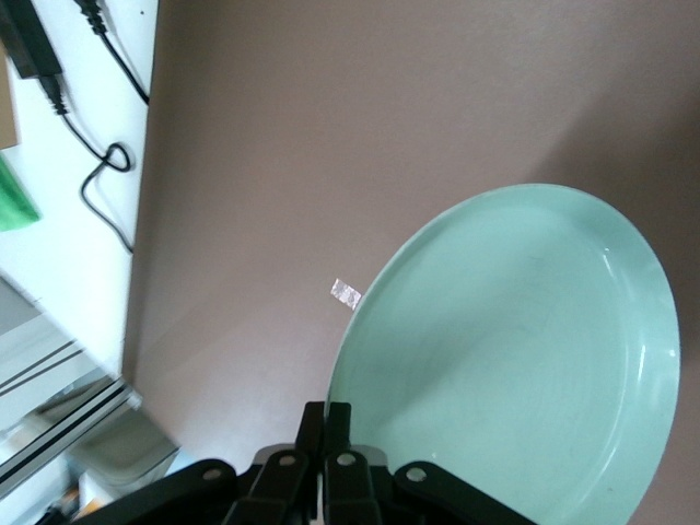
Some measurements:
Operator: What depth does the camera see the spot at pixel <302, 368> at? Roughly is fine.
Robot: About 0.51 metres
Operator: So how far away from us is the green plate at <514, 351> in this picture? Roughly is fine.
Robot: About 0.19 metres
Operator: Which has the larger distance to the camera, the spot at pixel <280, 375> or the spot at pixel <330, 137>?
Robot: The spot at pixel <280, 375>
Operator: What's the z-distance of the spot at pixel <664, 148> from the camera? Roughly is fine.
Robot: About 0.24 metres
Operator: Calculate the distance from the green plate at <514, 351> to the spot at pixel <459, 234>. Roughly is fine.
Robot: About 0.07 metres
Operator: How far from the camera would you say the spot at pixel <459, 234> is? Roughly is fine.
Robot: About 0.16 metres
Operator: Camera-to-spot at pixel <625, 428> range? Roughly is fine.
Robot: About 0.21 metres
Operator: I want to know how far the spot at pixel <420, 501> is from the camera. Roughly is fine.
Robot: About 0.10 metres
